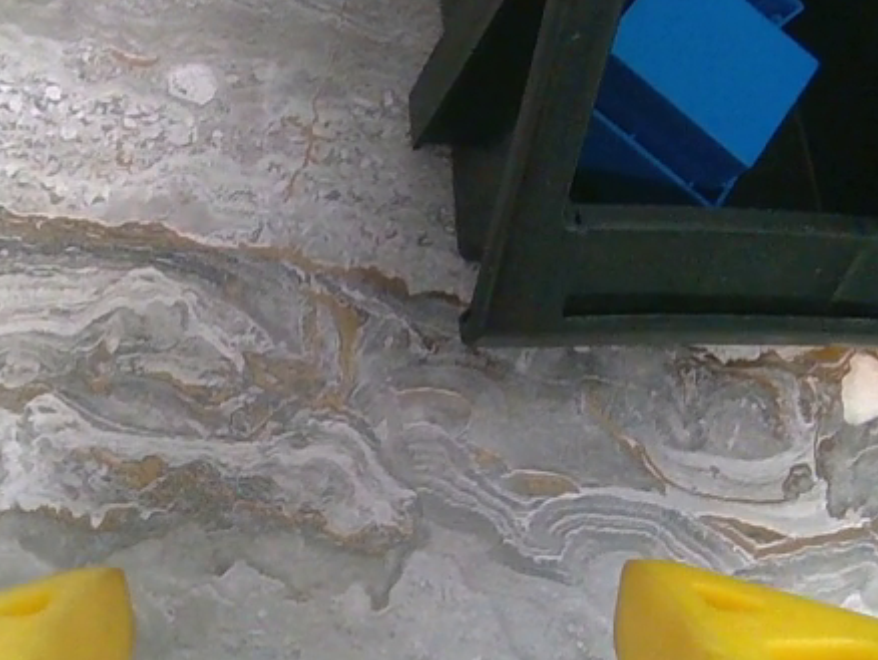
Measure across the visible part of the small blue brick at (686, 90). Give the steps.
Real size ≈ 3.5 cm
Endpoints: (642, 145), (753, 10)
Size in the image = √((753 - 642)² + (145 - 10)²) = 175 px
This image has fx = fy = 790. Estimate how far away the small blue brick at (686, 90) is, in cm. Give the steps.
Depth = focal length × real size / size in the image = 790 × 3.5 / 175 = 15.8 cm
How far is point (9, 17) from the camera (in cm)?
16.8
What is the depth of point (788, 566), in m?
0.175
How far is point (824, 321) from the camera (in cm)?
15.5
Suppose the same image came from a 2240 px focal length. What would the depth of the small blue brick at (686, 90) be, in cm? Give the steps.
Depth = focal length × real size / size in the image = 2240 × 3.5 / 175 = 44.8 cm
